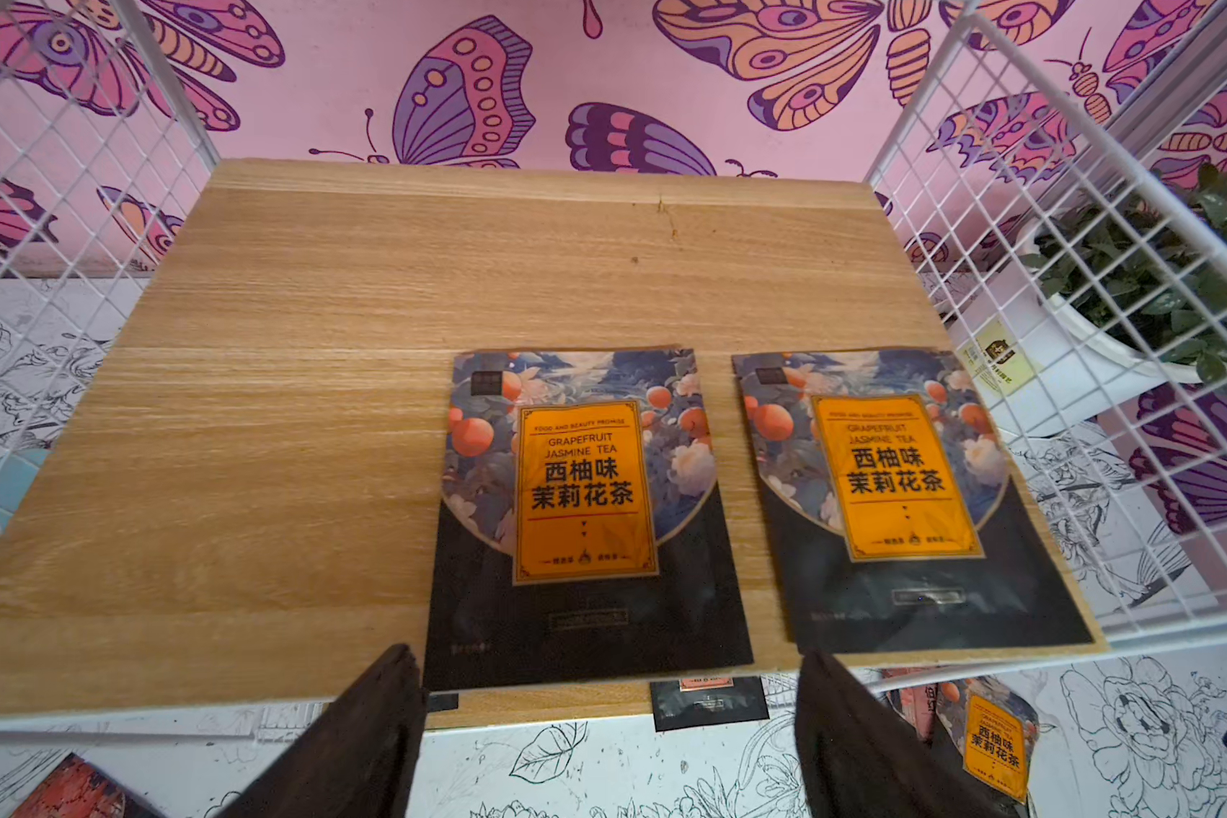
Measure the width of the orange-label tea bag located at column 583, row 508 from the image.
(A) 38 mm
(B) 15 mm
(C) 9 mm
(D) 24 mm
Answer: A
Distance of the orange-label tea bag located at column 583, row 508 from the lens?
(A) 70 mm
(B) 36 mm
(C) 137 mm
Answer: C
